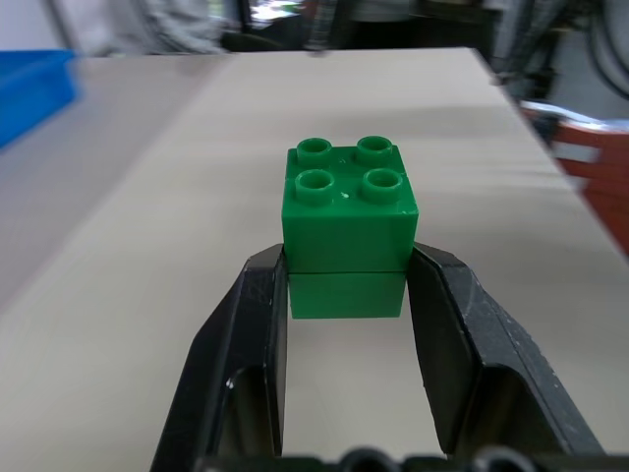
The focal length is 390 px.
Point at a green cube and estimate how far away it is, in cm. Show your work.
Location: (350, 213)
Opposite edges: (283, 205), (415, 204)
Size in the image = √((415 − 283)² + (205 − 204)²) = 132 px
Physical size ≈ 3.1 cm
Depth = focal length × physical size ÷ size in the image = 390 × 3.1 ÷ 132 = 9.2 cm
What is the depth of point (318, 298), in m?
0.108
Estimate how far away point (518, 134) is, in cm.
37.1
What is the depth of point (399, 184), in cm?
9.0
